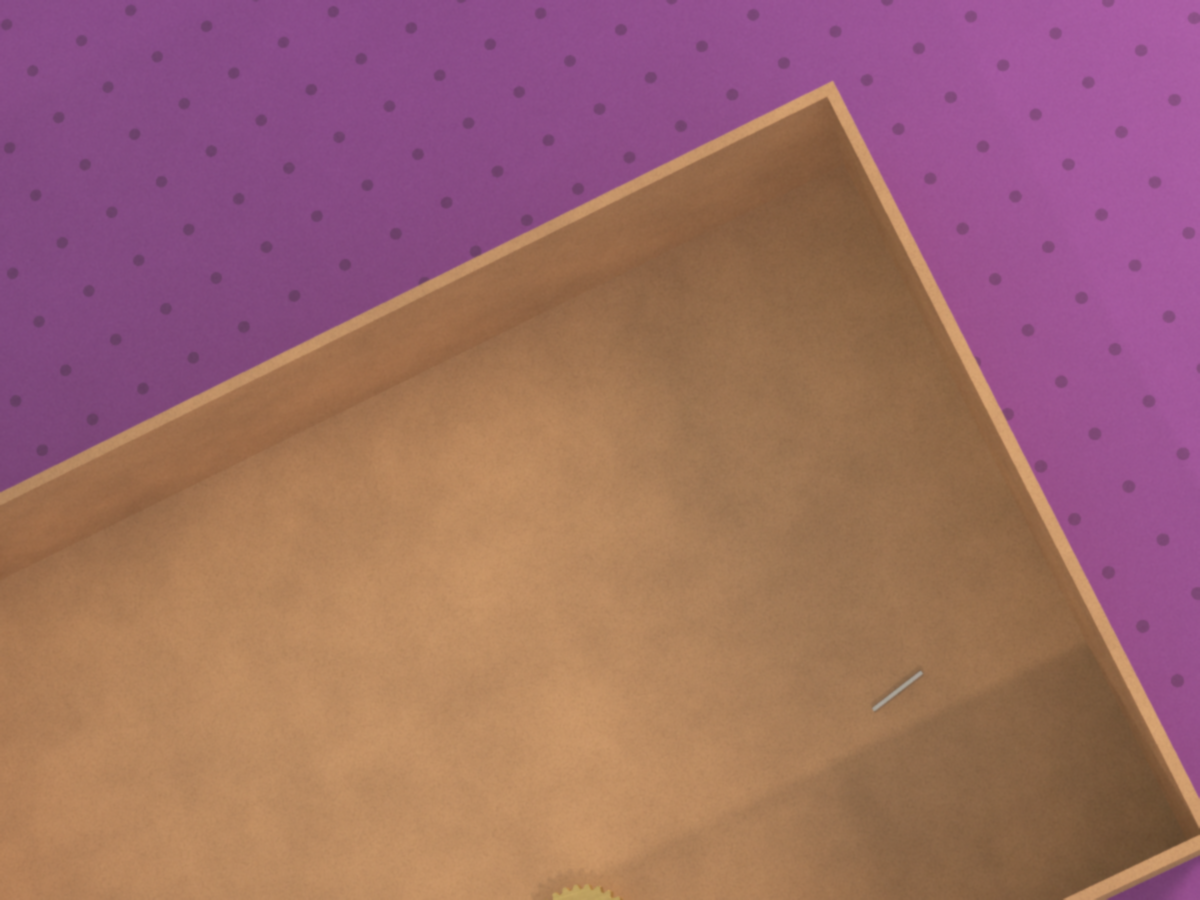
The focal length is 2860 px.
the point at x=691, y=104 depth: 1.5 metres.
Euclidean the point at x=220, y=165–the point at x=671, y=416: 0.3 metres.
the point at x=477, y=503 depth: 1.5 metres.
the point at x=242, y=583 camera distance: 1.5 metres.
the point at x=1093, y=136 distance to camera: 1.5 metres.
